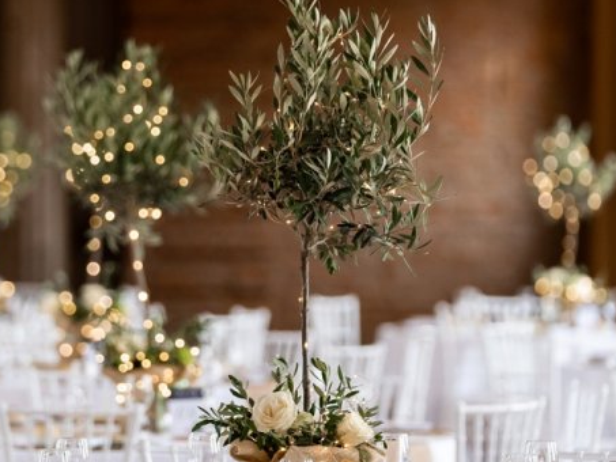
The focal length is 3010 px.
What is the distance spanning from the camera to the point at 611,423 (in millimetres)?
14899

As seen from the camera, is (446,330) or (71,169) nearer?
(71,169)

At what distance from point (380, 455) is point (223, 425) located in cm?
36

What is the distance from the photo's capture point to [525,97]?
988 inches

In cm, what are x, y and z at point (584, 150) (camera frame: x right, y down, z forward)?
(214, -63, 2343)

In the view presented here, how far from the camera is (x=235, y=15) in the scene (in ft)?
78.3

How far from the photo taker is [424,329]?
18636 millimetres

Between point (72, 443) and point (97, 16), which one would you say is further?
point (97, 16)

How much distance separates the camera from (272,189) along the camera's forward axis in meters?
6.86

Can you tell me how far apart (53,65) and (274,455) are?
1795 cm

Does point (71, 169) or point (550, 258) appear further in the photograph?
point (550, 258)

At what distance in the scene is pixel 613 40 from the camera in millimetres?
24519

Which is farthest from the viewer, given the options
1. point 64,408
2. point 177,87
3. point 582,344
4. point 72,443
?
point 177,87

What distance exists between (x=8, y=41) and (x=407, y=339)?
6127mm

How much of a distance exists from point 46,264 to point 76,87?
1225cm

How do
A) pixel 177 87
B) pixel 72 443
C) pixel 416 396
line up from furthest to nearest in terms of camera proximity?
1. pixel 177 87
2. pixel 416 396
3. pixel 72 443

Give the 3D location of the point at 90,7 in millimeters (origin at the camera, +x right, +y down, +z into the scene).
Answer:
(-1843, -1895, 25503)

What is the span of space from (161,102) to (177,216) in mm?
11561

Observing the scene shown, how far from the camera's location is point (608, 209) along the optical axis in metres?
24.7

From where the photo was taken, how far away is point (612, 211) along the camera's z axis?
24606mm

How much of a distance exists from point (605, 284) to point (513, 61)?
207cm

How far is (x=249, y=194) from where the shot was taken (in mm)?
6926

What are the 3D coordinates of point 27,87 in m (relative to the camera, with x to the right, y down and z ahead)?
(-2.27, -1.16, 24.35)
